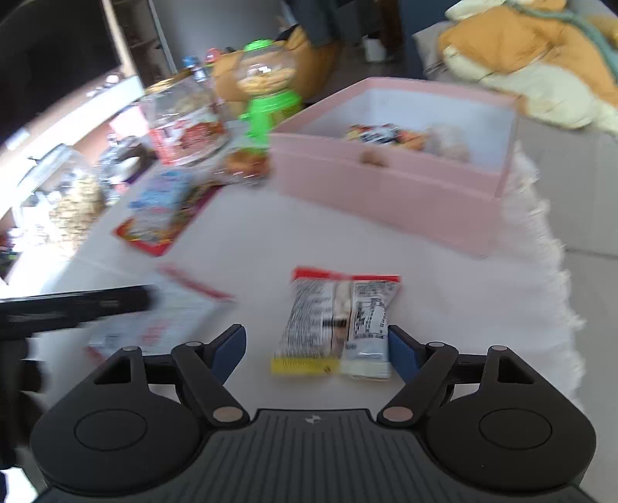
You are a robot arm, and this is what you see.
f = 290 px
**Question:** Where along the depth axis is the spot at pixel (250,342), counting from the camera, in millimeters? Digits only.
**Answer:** 176

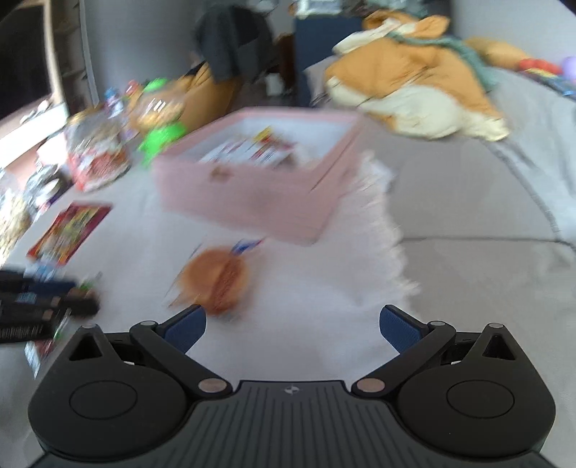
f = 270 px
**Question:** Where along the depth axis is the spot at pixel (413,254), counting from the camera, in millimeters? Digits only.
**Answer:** 344

